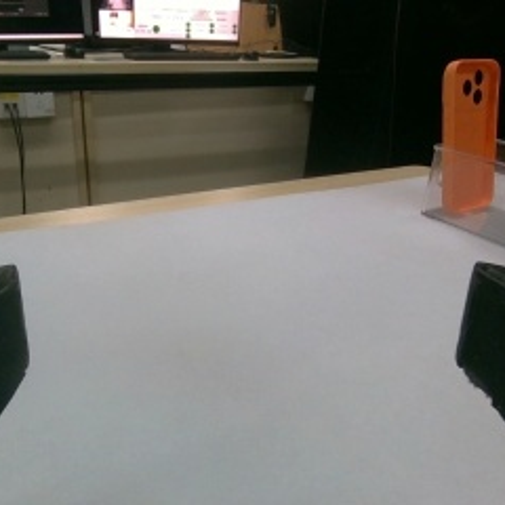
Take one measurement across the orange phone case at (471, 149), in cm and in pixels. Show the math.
True span ~ 15.2 cm
Endpoints: (471, 59), (471, 211)
Span in pixels = 211 - 59 = 152 px
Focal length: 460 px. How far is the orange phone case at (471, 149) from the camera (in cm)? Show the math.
Distance = focal length * true span / span in pixels = 460 * 15.2 / 152 = 46.0 cm
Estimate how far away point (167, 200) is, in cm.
56.6
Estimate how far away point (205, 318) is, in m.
0.304
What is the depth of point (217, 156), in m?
1.762
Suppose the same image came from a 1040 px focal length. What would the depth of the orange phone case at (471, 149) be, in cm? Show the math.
Distance = focal length * true span / span in pixels = 1040 * 15.2 / 152 = 104.0 cm
